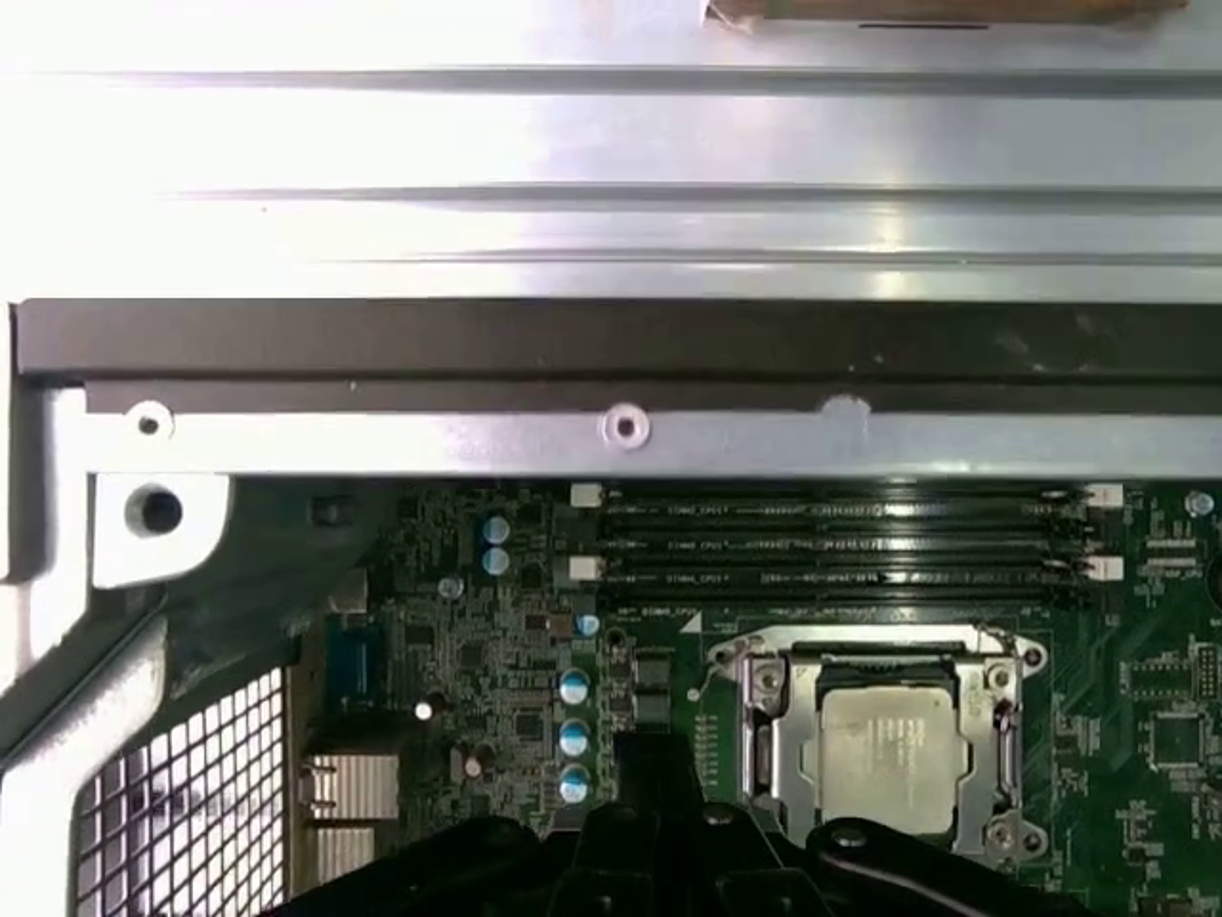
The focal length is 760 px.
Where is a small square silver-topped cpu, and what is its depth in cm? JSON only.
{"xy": [892, 749], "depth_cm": 21.9}
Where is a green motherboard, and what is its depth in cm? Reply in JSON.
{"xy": [541, 619], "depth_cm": 22.7}
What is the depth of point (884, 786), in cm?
21.9
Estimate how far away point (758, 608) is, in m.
0.227
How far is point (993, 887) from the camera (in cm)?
9.5
